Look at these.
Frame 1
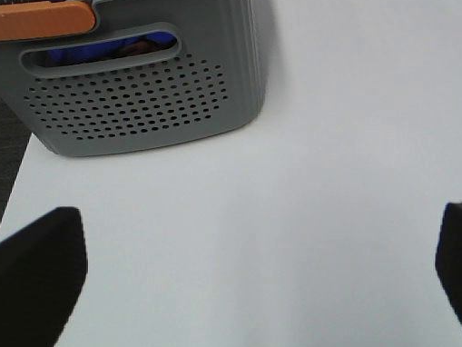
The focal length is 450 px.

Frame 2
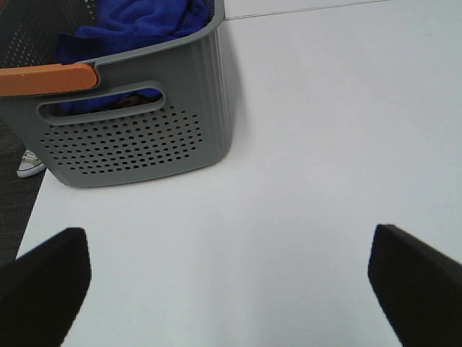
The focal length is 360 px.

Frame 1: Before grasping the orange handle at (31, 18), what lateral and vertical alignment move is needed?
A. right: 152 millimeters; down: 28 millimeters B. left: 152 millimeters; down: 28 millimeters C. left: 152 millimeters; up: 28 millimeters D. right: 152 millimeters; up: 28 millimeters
C.
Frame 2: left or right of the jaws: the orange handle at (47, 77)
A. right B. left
B.
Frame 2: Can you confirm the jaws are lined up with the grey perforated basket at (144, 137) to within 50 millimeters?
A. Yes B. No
B.
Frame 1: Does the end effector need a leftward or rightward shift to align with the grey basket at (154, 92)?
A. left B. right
A.
